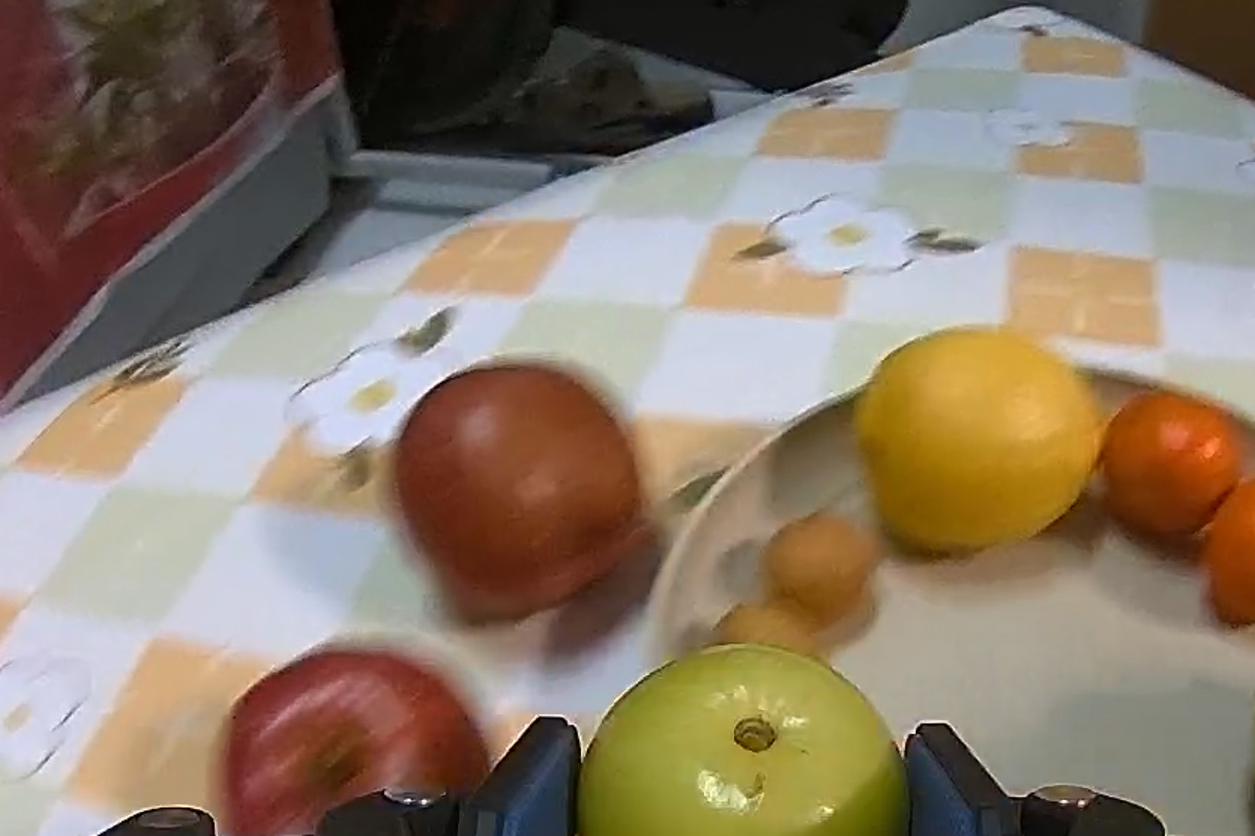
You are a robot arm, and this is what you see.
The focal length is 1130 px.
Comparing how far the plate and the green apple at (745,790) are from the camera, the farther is the plate.
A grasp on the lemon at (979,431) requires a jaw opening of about 6.1 centimeters.
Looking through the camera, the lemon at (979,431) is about 26.2 centimeters away.
